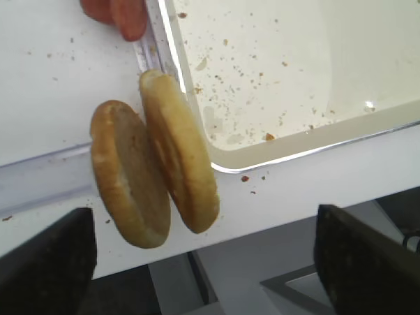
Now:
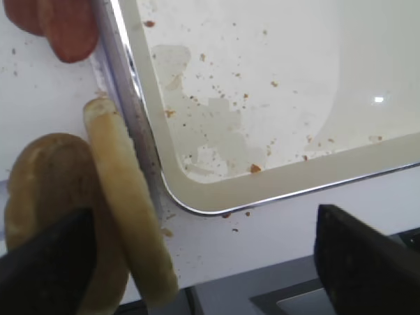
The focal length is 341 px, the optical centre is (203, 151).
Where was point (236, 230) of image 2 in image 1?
[254, 192]
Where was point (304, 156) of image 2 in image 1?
[310, 126]
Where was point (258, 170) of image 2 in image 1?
[272, 138]
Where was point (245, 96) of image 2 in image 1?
[261, 74]
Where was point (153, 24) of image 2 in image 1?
[185, 15]
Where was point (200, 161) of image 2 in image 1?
[223, 131]
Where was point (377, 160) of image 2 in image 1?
[371, 126]
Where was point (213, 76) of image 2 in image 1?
[234, 58]
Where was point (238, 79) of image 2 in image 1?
[254, 60]
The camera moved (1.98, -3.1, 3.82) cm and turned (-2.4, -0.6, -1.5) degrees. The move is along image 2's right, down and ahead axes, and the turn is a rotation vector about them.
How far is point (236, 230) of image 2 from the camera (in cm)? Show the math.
Match in image 1: (254, 192)
Lens distortion: small
With the camera's turn undone = (254, 192) rotated by (2.4, 0.6, 1.5) degrees = (257, 179)
Disparity in y = 179 − 230 = -51 px
Pixels from centre = 179 − 151 = 28 px
Depth = (focal length × move down − pixels from centre × move ahead) ÷ disparity = (341 × (-3.1) − 28 × 3.82) ÷ (-51) = (-1057.1 − 106.96) ÷ (-51) = -1164.06 ÷ (-51) = 22.8 cm
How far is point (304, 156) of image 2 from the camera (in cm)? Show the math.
Match in image 1: (310, 126)
Lens distortion: small
With the camera's turn undone = (310, 126) rotated by (2.4, 0.6, 1.5) degrees = (315, 114)
Disparity in y = 114 − 156 = -42 px
Pixels from centre = 114 − 151 = -37 px
Depth = (focal length × move down − pixels from centre × move ahead) ÷ disparity = (341 × (-3.1) − (-37) × 3.82) ÷ (-42) = (-1057.1 − (-141.34)) ÷ (-42) = -915.76 ÷ (-42) = 21.8 cm
